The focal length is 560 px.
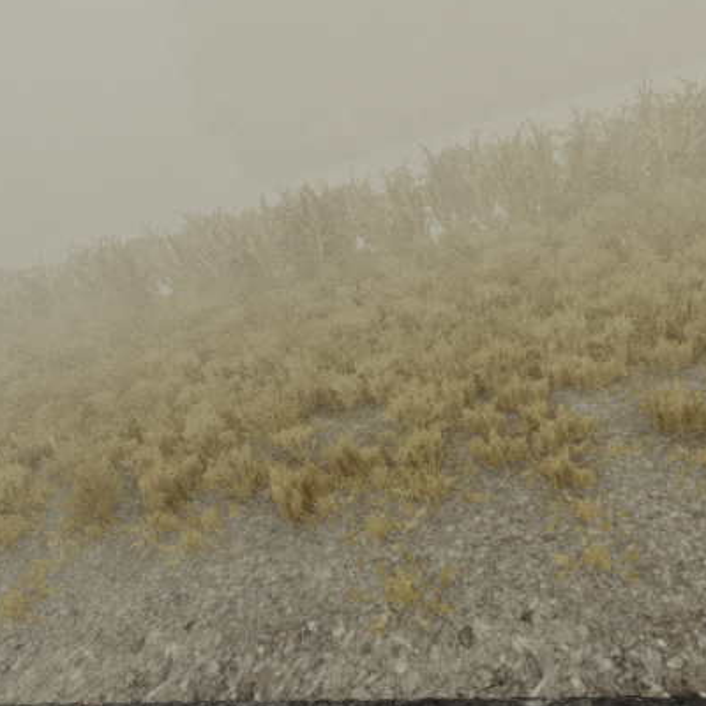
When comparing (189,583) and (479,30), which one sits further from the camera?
(479,30)

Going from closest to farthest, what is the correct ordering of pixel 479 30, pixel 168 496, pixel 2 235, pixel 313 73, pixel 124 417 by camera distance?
pixel 168 496
pixel 124 417
pixel 479 30
pixel 313 73
pixel 2 235

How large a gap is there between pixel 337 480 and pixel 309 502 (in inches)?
13.2

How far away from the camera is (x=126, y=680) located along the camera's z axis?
3968 millimetres

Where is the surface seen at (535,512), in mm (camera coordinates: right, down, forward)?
(1392, 1222, 4276)

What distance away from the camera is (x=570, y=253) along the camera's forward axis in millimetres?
8623

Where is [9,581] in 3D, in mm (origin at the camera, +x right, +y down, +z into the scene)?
(-3398, 2268, 5574)

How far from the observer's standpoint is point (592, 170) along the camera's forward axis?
10.6 m

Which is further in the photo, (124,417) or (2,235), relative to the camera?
(2,235)

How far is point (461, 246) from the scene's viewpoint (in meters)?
10.5

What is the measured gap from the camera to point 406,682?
3323 mm

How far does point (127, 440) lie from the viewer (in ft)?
25.9

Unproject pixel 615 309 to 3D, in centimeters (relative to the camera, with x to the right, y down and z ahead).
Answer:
(290, -47, 624)

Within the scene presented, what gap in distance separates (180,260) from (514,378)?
420 inches

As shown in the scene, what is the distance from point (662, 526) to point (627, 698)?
1.32 meters

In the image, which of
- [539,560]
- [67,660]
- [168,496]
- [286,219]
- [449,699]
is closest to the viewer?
[449,699]

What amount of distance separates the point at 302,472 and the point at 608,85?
32000 millimetres

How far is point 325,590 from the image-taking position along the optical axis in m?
4.22

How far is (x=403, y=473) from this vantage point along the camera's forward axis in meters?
4.91

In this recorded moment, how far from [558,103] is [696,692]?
32.7m

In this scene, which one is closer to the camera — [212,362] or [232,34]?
[212,362]

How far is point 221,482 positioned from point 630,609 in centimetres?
364
